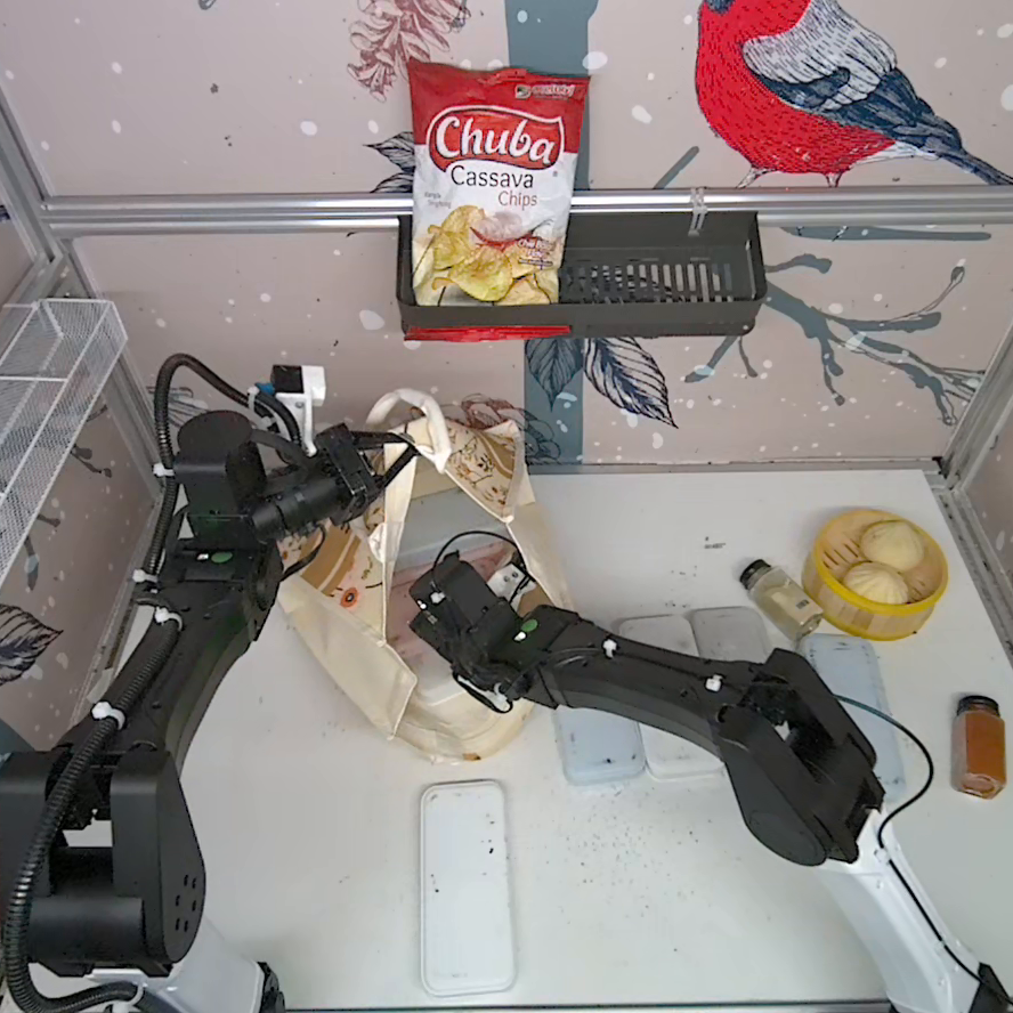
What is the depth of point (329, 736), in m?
0.969
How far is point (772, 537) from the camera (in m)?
1.152
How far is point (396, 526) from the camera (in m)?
0.796
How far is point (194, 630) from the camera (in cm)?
57.4
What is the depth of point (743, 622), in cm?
103.7
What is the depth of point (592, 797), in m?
0.912
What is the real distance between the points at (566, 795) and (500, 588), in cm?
24.3
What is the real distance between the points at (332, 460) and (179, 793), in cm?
32.1
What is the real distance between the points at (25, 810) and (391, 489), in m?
0.409
